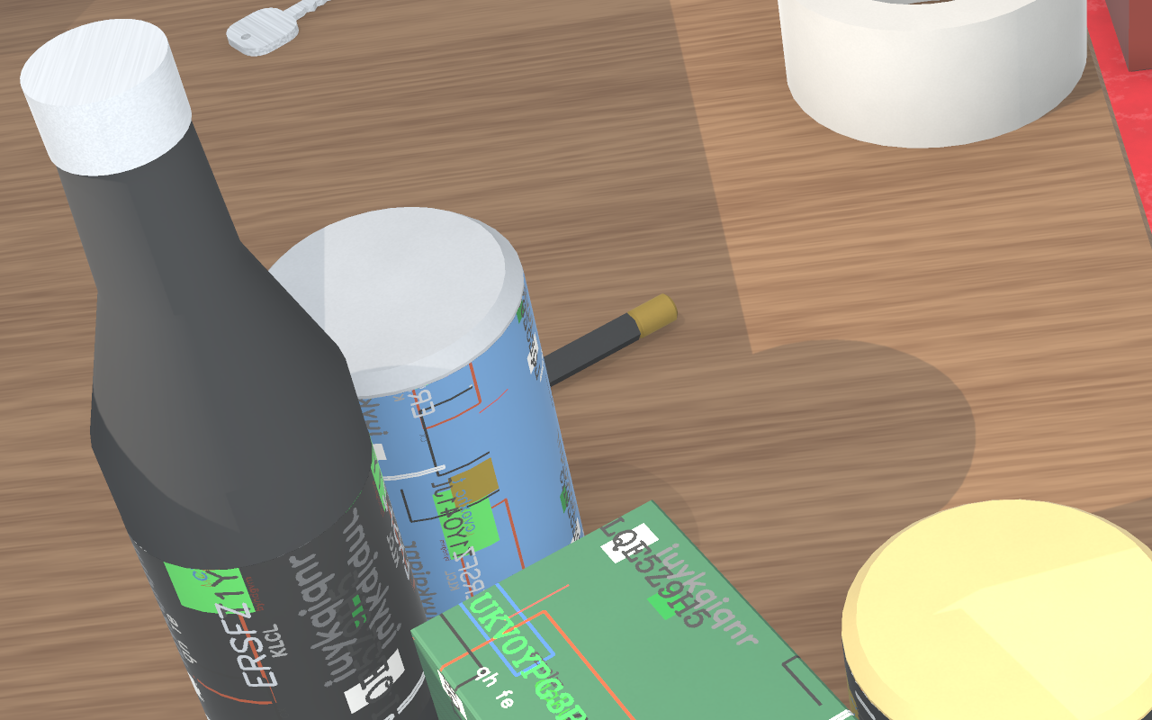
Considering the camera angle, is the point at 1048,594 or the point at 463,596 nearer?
the point at 1048,594

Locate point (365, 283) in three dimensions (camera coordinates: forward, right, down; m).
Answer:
(0.561, -0.054, -0.020)

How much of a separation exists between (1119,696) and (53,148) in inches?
10.90

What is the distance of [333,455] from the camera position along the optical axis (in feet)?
1.580

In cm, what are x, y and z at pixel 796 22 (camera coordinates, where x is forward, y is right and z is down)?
(74.7, 7.6, -11.6)

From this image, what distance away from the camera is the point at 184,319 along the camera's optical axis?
0.454m

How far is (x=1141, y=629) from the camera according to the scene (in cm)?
53.1

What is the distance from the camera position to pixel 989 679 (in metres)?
0.527

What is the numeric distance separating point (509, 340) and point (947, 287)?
0.196 m

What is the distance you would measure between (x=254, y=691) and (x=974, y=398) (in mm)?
248

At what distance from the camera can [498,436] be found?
557 millimetres

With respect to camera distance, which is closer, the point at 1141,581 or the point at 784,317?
the point at 1141,581

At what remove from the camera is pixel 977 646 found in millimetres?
536

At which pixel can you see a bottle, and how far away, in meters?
(223, 411), 0.462 meters

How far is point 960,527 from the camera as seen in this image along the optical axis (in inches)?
22.28

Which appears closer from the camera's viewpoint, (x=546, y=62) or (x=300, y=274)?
(x=300, y=274)

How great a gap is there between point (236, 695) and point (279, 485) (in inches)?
2.74

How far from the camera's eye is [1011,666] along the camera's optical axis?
1.737ft
